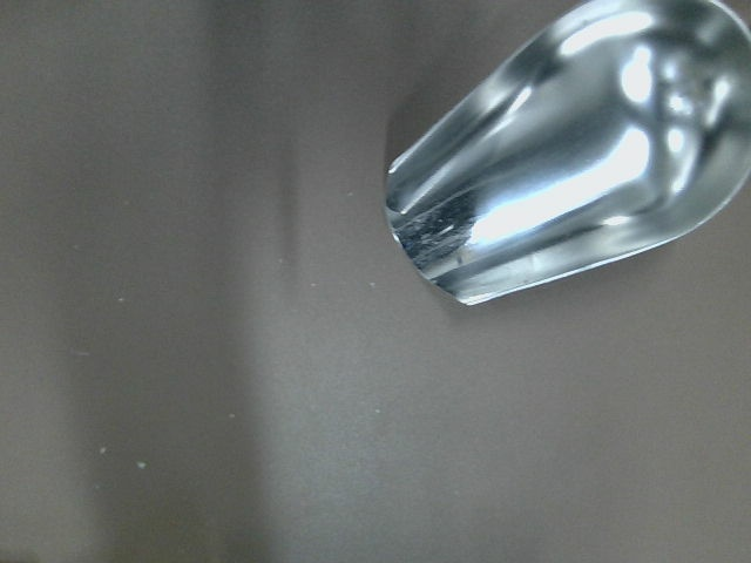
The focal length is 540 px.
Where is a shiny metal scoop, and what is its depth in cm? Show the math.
Position in the image: (603, 141)
Edge pixels: (538, 35), (613, 260)
Size in pixels = sqrt((613 - 538)^2 + (260 - 35)^2) = 237 px
Actual size ≈ 9.4 cm
Distance = focal length * actual size / size in pixels = 540 * 9.4 / 237 = 21.4 cm
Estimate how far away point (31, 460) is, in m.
0.26
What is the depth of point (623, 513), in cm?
28.0
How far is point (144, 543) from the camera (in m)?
0.27
